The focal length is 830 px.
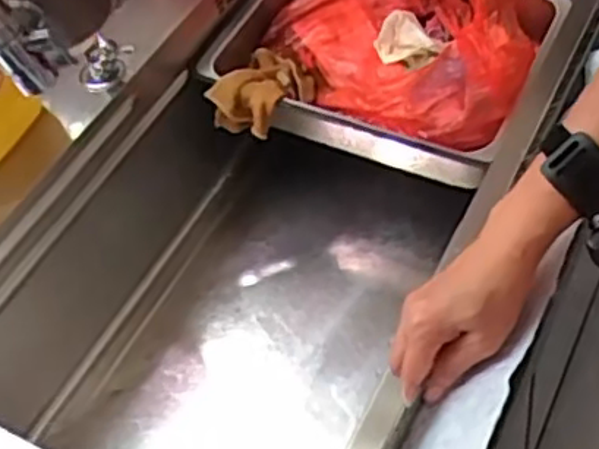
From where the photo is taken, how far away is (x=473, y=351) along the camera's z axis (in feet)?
1.688

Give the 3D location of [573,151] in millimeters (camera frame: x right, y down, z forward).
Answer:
(163, -43, 477)

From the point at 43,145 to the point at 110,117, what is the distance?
0.244 feet

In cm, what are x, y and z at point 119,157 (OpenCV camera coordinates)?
(-17.2, -6.6, 82.6)

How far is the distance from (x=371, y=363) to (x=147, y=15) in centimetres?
42.0

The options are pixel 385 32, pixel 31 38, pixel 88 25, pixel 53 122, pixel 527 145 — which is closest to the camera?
pixel 31 38

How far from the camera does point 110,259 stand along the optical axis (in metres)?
0.869

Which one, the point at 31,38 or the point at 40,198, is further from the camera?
the point at 40,198

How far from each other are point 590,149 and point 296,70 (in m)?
0.444

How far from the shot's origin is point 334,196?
95.1 cm

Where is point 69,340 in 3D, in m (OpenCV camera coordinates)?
(-0.222, 0.111, 0.863)

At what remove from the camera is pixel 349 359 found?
0.827m

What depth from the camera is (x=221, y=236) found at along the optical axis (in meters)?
0.931

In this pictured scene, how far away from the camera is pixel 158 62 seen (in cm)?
85.2

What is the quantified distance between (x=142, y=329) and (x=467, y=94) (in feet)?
1.357

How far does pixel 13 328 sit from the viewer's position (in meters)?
0.815

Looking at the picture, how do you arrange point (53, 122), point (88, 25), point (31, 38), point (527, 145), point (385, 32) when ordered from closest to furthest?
point (31, 38) → point (88, 25) → point (527, 145) → point (53, 122) → point (385, 32)

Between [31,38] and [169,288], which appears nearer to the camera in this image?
[31,38]

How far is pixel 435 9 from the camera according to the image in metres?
0.883

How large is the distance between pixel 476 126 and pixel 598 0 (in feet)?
0.581

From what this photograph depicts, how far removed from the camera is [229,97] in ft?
2.714

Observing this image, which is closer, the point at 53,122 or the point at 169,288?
the point at 53,122

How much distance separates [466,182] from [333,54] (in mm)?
200
